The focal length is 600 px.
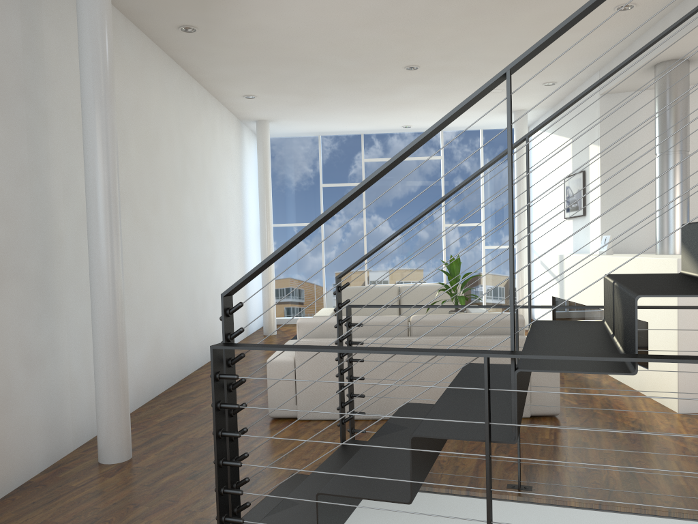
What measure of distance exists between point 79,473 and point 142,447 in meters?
0.38

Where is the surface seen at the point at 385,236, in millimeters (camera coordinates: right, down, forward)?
(469, -532, 7765)

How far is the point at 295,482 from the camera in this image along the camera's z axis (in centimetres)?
247

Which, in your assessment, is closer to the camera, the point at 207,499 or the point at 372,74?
the point at 207,499

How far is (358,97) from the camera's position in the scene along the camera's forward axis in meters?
5.84

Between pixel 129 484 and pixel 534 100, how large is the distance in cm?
532

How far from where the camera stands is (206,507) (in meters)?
2.24

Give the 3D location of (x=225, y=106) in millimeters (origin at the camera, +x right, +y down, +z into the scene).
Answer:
(-1232, -1711, 6049)

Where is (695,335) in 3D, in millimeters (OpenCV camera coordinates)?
(1880, 312, 3277)

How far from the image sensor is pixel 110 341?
2726 mm

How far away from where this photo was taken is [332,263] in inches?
308

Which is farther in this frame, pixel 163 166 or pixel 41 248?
pixel 163 166

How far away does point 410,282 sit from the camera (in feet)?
25.5

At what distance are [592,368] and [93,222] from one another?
2.21 meters

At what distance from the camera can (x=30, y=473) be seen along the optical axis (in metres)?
2.59

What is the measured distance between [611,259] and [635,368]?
3166mm

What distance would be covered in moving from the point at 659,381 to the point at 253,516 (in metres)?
2.55

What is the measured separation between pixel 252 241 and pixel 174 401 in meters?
3.52

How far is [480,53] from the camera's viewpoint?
15.1 ft

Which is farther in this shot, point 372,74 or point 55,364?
point 372,74

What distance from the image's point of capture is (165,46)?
13.9 ft

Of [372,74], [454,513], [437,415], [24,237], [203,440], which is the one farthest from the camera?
[372,74]

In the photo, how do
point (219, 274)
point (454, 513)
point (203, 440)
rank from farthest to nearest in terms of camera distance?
1. point (219, 274)
2. point (203, 440)
3. point (454, 513)
